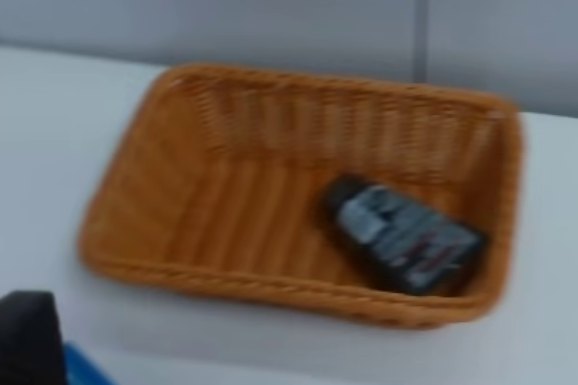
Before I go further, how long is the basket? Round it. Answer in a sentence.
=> It measures roughly 0.29 metres.
